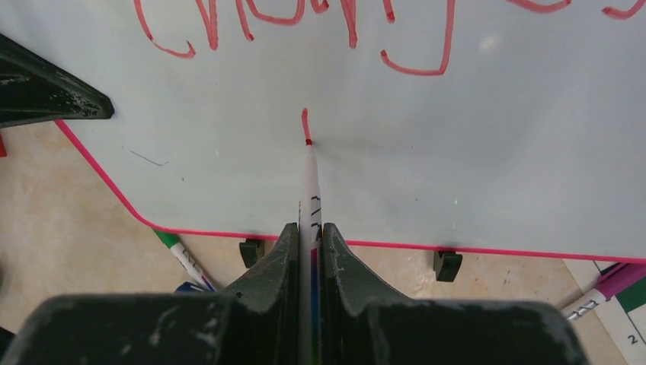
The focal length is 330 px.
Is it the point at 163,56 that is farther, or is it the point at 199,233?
the point at 199,233

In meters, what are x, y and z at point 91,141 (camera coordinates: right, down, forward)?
(-0.143, -0.027, 0.201)

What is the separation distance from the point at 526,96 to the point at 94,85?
0.692 ft

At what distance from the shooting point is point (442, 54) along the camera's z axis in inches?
5.37

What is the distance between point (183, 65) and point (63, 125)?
9.9cm

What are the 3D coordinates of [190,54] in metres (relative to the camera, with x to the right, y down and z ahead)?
(-0.061, -0.060, 0.149)

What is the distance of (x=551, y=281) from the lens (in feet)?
0.850

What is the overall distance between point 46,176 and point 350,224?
0.293 metres

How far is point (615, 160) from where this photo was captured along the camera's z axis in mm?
167

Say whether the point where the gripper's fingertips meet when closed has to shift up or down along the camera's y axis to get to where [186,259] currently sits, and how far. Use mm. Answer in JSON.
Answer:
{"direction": "down", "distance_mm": 45}

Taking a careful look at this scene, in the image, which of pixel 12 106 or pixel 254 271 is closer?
pixel 254 271

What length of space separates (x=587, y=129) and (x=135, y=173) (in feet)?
0.857

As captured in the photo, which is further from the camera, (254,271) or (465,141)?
(465,141)

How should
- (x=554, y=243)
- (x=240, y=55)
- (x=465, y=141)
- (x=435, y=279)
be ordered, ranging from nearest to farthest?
(x=240, y=55)
(x=465, y=141)
(x=554, y=243)
(x=435, y=279)

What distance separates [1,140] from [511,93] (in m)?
0.425

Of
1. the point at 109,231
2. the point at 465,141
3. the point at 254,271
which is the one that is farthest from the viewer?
the point at 109,231

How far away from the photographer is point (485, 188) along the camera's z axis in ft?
0.637

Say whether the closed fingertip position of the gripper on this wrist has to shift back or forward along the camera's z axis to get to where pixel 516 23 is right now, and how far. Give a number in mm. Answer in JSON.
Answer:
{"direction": "back", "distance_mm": 25}

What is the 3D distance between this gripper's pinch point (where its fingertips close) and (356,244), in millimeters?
116

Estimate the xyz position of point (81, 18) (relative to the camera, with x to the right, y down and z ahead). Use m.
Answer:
(-0.105, -0.073, 0.142)

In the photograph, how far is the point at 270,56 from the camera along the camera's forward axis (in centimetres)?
14.6

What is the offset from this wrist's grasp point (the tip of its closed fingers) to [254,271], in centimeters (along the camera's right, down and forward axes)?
(-1.5, 0.3, -6.0)

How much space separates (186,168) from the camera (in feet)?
0.688

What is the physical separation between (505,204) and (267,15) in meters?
0.172

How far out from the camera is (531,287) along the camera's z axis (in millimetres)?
261

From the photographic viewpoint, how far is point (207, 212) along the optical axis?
0.803 feet

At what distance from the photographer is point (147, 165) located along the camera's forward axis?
212mm
